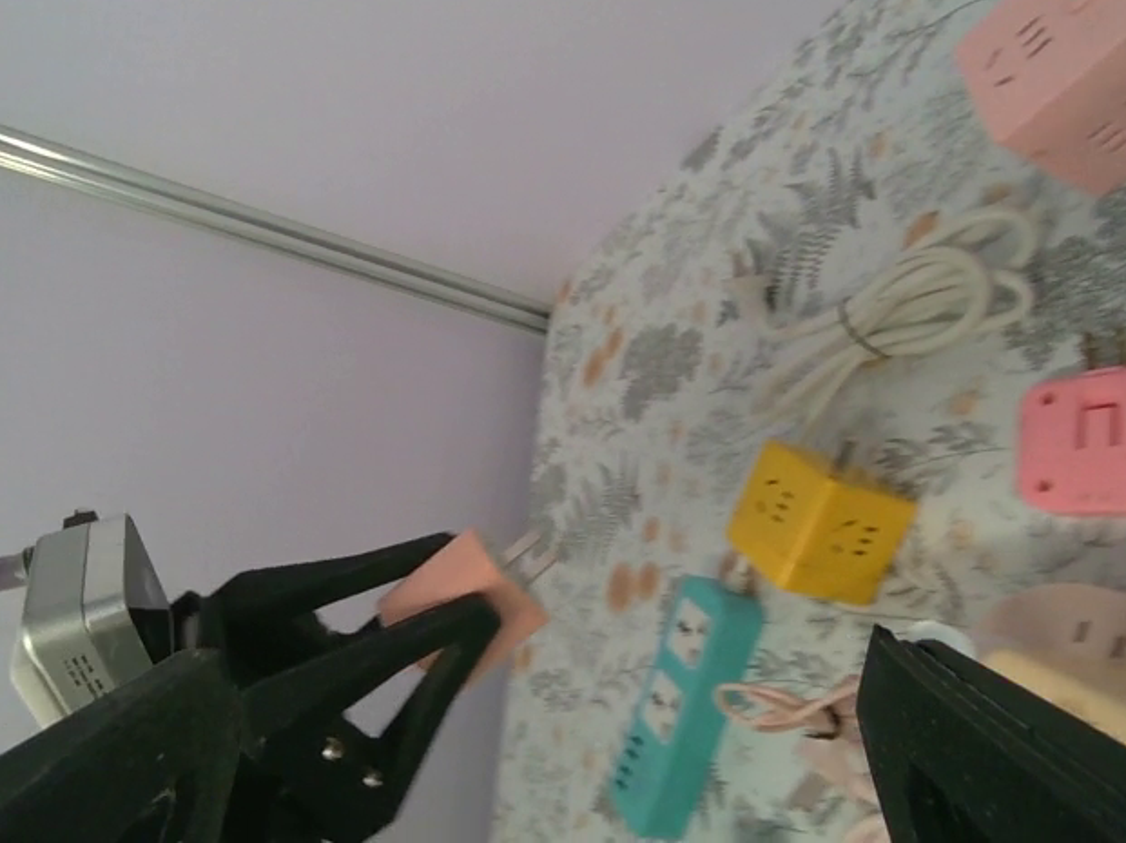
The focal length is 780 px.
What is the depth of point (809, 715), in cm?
30.3
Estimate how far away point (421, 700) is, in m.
0.247
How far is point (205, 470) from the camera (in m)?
0.753
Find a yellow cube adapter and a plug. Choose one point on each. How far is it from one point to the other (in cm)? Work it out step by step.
Yellow cube adapter: at (818, 524), depth ≈ 36.0 cm
Plug: at (1123, 436), depth ≈ 28.4 cm
Offset across the image ≈ 9.7 cm
Depth offset = 36.0 − 28.4 = 7.6 cm
Total distance = √(offset across the image² + depth offset²) = √(9.7² + 7.6²) = 12.3 cm
